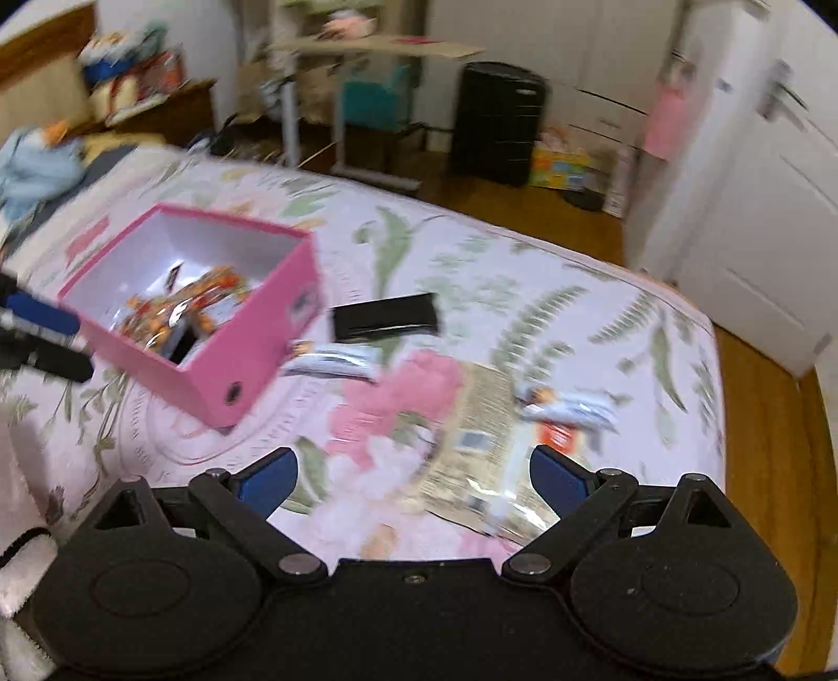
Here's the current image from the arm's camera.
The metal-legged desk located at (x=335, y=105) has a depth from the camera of 1242 mm.
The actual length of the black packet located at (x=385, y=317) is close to 121 mm.
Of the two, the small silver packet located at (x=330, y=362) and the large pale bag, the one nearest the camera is the large pale bag.
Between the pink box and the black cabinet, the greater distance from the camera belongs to the black cabinet.
